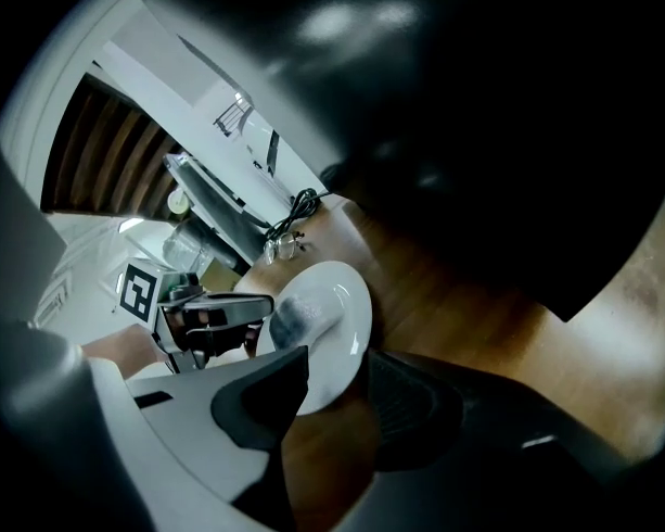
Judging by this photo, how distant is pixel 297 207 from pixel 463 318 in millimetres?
380

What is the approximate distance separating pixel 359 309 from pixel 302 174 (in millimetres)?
1382

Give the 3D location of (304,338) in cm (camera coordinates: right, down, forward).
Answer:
(-3.3, 8.4, 17.9)

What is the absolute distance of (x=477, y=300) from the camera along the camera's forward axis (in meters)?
0.10

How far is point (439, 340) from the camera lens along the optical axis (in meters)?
0.10

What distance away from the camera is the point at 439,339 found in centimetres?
10.3

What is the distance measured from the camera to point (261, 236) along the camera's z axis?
1609 millimetres

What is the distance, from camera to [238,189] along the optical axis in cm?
93.1

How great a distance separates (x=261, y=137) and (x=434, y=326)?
1.53 metres

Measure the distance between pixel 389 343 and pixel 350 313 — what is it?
47 mm

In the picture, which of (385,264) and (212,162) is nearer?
(385,264)

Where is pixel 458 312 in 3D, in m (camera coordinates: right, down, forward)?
(0.096, 0.035, 0.103)

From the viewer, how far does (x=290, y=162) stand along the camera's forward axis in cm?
116.7

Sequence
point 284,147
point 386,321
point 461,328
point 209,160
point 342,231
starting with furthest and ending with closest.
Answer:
point 284,147 > point 209,160 > point 342,231 > point 386,321 > point 461,328

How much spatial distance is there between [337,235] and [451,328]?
209mm

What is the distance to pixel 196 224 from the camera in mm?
1857

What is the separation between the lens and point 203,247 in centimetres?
182.5

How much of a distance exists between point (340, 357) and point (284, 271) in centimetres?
22.3

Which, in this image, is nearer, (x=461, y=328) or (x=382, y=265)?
(x=461, y=328)

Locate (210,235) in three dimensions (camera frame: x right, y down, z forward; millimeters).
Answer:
(-1694, -437, 1963)

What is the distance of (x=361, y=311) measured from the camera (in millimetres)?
151

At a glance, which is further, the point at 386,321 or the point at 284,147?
the point at 284,147

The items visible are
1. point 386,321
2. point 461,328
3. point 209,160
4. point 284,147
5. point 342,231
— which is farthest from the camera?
point 284,147
